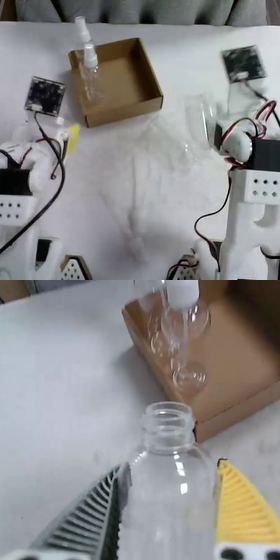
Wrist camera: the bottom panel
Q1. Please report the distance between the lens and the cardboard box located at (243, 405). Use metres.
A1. 0.254 metres

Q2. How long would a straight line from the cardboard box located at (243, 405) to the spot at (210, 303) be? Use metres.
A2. 0.174 metres

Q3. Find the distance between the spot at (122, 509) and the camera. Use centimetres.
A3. 11.1 centimetres

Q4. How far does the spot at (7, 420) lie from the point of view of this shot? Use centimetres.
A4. 34.4 centimetres

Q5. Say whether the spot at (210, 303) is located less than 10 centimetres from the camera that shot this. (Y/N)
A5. N

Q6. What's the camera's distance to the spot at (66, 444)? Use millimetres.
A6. 306 millimetres

